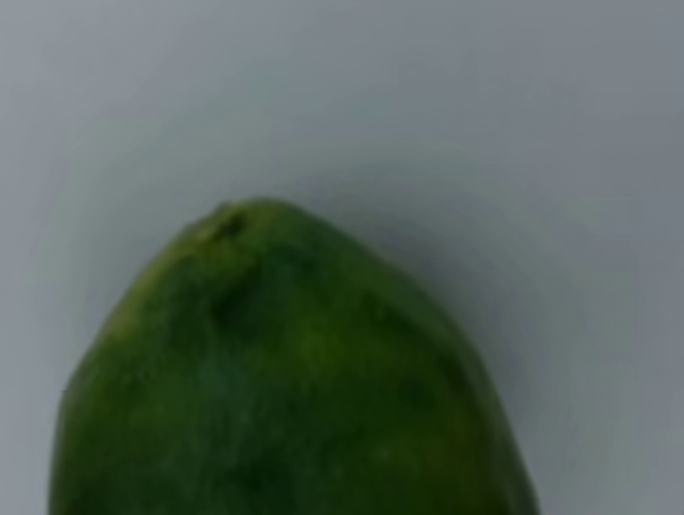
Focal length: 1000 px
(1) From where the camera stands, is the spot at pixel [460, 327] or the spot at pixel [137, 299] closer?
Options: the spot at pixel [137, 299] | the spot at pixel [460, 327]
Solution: the spot at pixel [137, 299]
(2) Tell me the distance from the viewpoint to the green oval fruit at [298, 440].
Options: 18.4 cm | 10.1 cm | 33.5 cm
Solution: 10.1 cm
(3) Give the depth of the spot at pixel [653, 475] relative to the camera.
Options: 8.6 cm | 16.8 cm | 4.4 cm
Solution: 16.8 cm
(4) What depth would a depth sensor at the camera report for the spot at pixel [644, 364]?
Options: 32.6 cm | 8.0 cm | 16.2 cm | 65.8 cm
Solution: 16.2 cm
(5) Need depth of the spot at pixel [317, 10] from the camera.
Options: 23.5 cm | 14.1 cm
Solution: 14.1 cm
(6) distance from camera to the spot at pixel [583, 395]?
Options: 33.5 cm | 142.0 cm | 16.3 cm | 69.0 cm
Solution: 16.3 cm
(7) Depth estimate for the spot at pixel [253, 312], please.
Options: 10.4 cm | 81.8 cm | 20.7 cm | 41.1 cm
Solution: 10.4 cm
